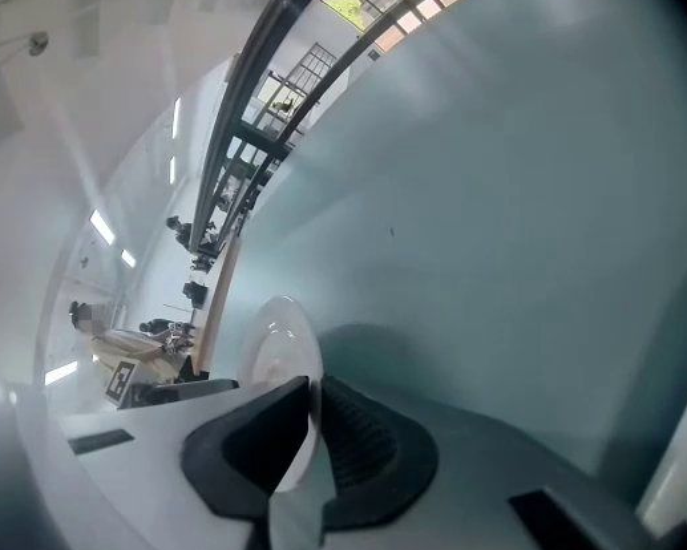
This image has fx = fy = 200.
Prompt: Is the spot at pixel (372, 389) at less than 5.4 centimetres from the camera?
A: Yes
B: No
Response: B

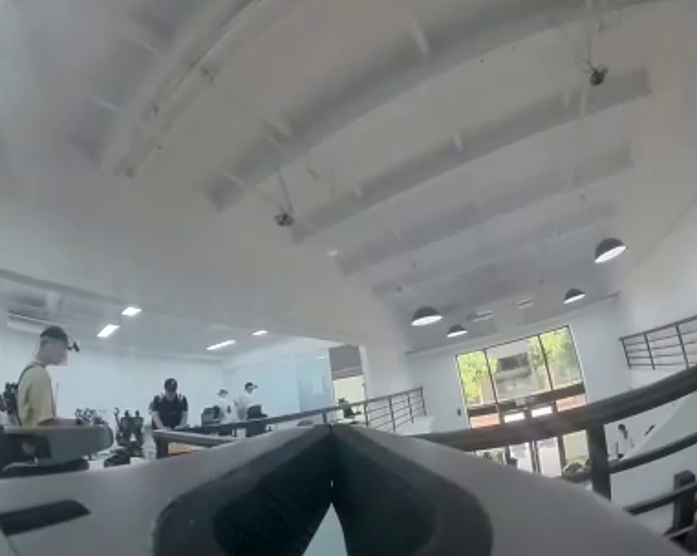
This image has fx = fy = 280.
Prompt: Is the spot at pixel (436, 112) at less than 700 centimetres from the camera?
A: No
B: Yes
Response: B

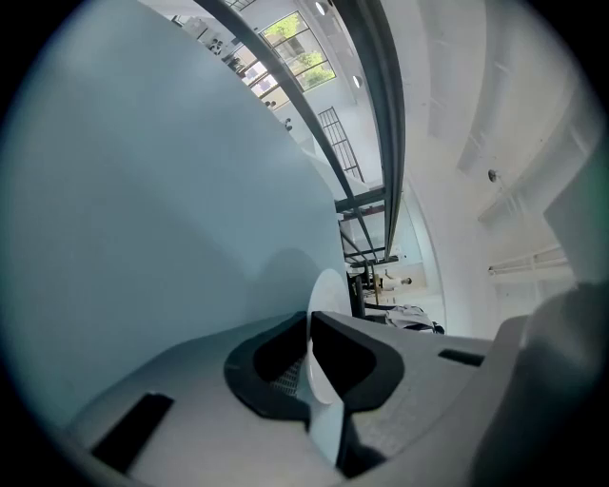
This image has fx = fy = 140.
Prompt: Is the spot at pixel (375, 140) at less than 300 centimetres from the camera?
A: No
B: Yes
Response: A

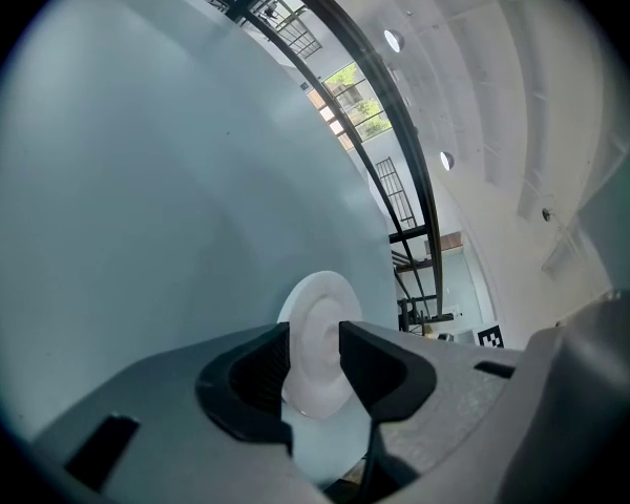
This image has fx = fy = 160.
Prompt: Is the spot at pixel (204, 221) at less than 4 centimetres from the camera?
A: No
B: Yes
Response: A

